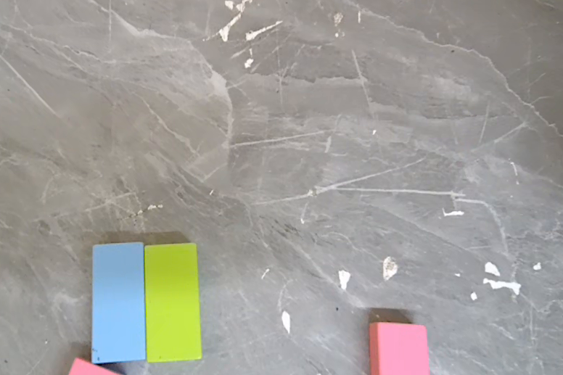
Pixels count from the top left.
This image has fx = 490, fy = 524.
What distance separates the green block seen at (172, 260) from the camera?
~27.7 cm.

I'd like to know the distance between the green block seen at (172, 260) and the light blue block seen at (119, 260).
~3.0 cm.

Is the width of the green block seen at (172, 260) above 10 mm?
Yes.

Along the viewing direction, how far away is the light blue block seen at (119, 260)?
~27.5 cm.

